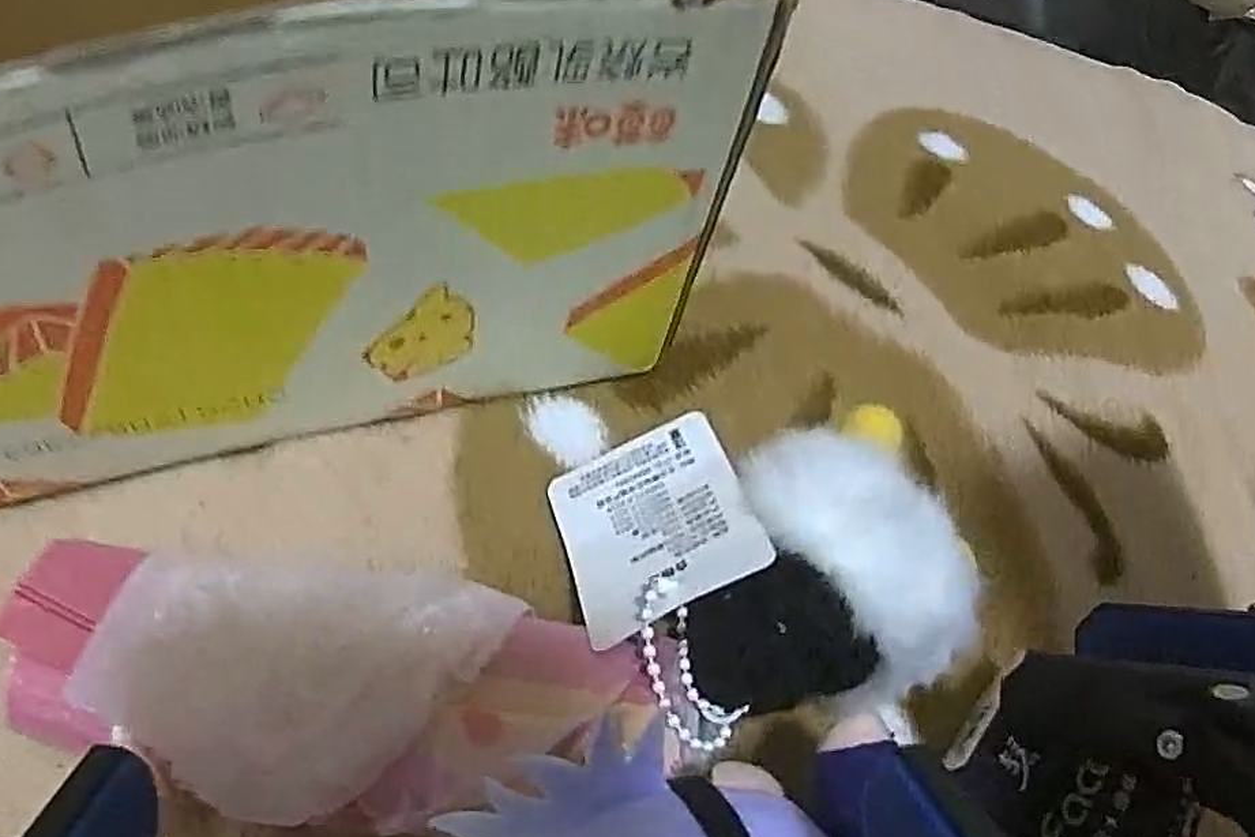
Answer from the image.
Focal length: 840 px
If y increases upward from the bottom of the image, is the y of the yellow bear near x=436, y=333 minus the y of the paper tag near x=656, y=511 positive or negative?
positive
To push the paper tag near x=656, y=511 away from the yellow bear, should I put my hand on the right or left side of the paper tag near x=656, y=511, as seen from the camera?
left
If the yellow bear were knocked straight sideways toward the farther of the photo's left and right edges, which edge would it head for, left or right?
right
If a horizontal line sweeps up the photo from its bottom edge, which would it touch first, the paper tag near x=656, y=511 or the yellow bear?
the paper tag
